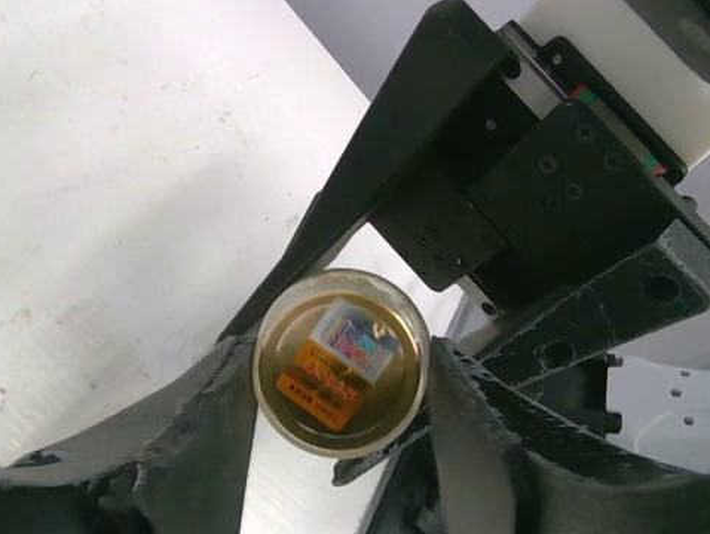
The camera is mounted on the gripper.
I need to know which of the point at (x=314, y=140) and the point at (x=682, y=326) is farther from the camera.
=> point at (x=682, y=326)
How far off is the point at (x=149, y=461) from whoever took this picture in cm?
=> 7.0
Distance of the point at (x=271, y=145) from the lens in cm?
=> 46.8
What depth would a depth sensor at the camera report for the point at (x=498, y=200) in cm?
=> 17.6
